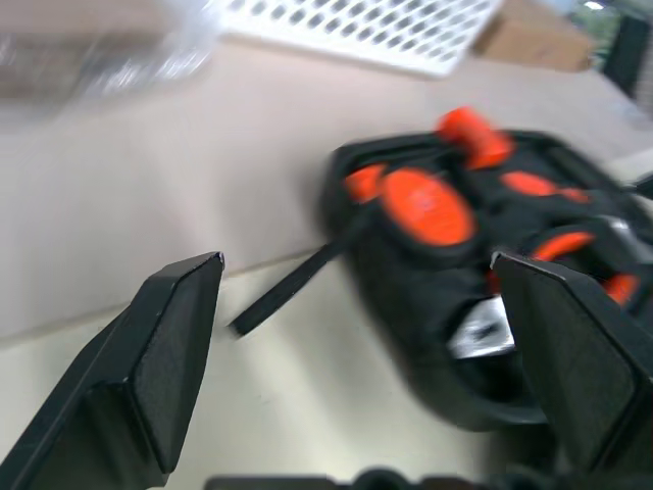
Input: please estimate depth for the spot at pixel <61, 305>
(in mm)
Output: 136 millimeters
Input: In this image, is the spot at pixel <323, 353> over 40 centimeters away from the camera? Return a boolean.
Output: False
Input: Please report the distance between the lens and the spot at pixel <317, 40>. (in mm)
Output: 290 millimeters
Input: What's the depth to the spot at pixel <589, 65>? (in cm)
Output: 61.2 centimeters
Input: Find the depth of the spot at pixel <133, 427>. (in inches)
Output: 2.4 inches
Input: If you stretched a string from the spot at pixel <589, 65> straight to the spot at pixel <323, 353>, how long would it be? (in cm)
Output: 69.0 centimeters
